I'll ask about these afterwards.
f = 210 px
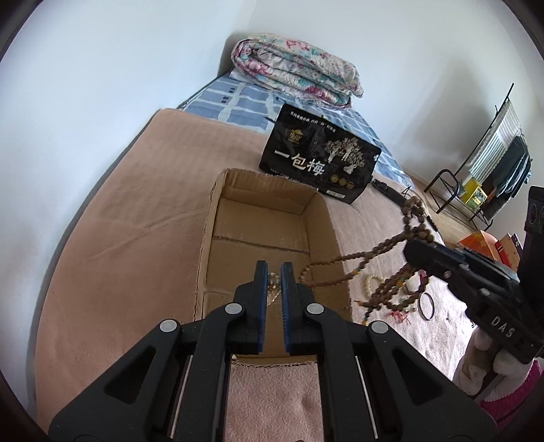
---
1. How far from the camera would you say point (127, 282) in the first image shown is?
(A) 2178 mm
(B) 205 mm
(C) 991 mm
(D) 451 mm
B
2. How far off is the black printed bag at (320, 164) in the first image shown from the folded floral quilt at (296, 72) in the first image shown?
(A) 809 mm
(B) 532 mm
A
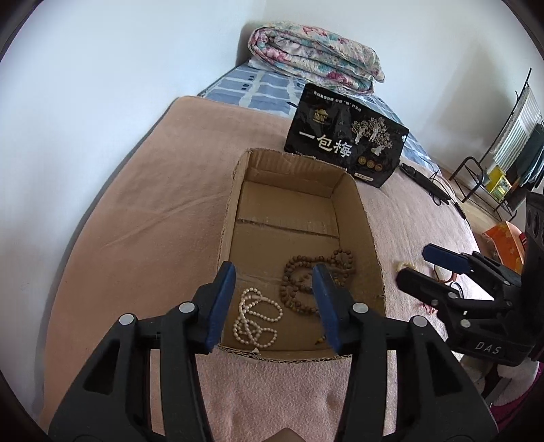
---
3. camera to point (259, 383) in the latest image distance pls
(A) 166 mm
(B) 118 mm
A
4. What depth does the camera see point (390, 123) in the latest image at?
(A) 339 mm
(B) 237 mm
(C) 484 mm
A
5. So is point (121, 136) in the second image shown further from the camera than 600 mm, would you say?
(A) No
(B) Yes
A
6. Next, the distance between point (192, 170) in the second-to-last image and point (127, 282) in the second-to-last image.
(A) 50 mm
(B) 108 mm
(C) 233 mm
C
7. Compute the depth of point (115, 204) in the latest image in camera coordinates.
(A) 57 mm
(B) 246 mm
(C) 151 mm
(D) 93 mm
B
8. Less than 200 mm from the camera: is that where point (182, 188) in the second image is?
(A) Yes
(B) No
B
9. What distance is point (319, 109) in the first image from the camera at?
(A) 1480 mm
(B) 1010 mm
B
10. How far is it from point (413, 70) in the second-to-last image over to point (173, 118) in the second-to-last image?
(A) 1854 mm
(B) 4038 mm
A
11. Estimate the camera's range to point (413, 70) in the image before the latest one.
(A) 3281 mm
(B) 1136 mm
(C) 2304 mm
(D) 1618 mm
B
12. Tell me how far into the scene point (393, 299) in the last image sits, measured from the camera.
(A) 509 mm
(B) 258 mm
B
